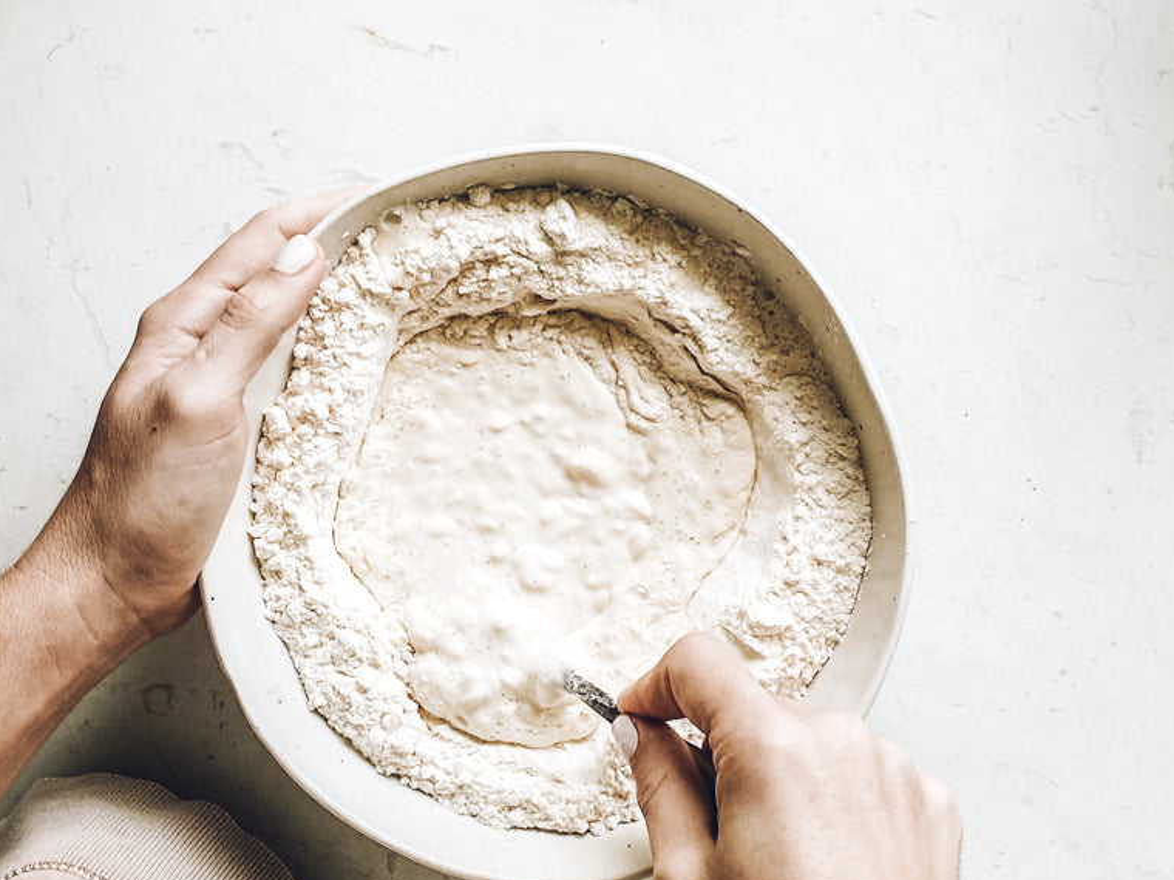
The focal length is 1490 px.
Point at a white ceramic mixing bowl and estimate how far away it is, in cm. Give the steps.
Position in the image: (408, 805)
Opposite edges: (342, 819), (771, 230)
Apparent size = sqrt((771 - 342)**2 + (819 - 230)**2) = 729 px
Real size ~ 25.0 cm
Depth = focal length * real size / apparent size = 1490 * 25.0 / 729 = 51.1 cm
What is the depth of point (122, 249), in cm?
59.2
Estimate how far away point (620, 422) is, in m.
0.561
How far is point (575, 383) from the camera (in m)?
0.560
